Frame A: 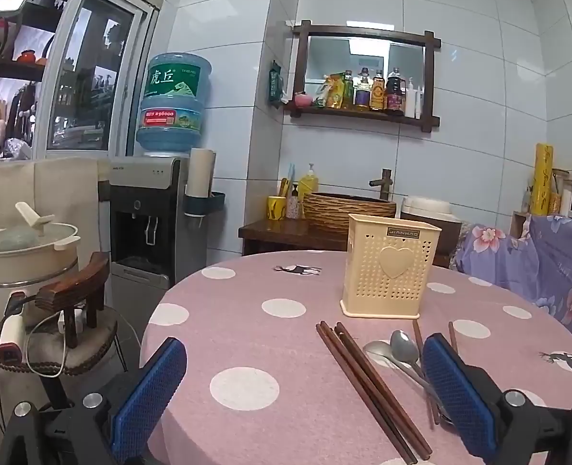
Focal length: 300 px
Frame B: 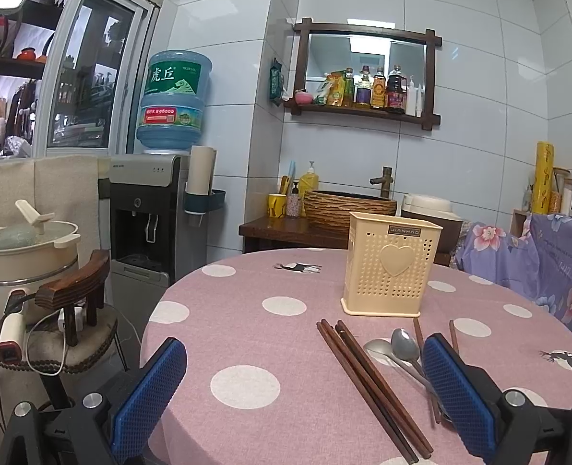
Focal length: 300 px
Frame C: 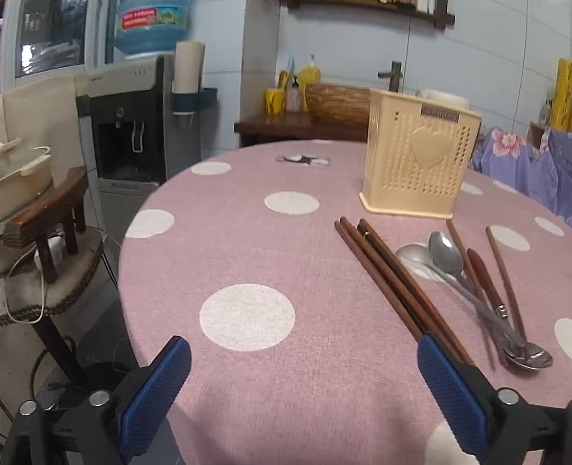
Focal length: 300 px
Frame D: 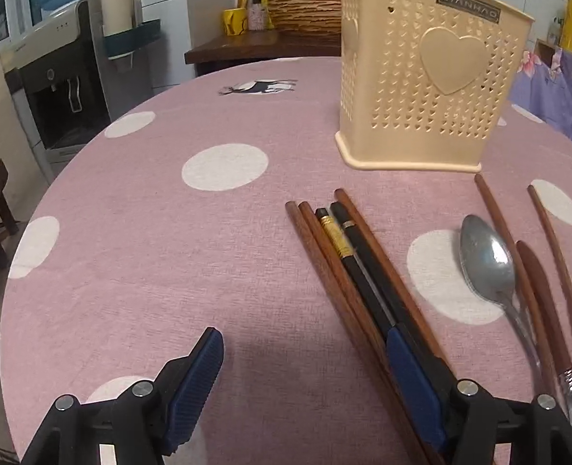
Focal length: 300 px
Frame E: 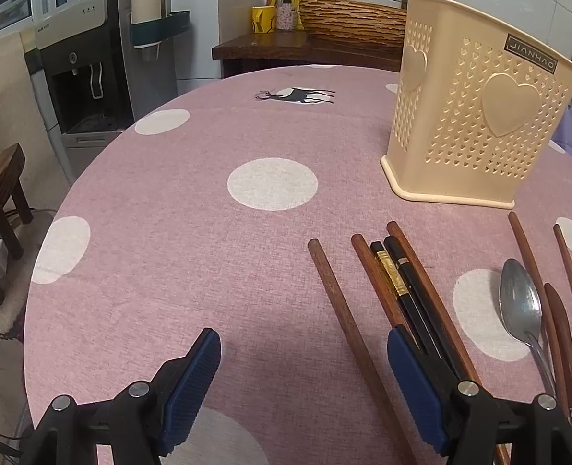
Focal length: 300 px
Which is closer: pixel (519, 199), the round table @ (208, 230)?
the round table @ (208, 230)

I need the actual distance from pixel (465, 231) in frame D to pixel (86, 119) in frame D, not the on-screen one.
about 89.4 centimeters

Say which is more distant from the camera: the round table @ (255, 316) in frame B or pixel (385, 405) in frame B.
the round table @ (255, 316) in frame B

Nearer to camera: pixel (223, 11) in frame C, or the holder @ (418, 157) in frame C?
the holder @ (418, 157) in frame C

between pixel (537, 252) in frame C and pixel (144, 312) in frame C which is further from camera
pixel (537, 252) in frame C

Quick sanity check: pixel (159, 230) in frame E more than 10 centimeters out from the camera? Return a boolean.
true

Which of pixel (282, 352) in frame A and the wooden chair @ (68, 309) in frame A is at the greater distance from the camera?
the wooden chair @ (68, 309) in frame A

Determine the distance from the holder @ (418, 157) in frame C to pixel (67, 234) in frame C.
about 56.8 centimeters

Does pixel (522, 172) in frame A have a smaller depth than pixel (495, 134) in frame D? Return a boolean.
false

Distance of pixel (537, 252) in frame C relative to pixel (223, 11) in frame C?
about 112.1 centimeters

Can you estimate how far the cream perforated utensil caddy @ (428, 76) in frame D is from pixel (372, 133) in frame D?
about 6.1 centimeters

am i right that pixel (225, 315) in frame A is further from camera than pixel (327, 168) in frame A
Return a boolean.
false

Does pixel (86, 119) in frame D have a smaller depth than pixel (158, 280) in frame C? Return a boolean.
false

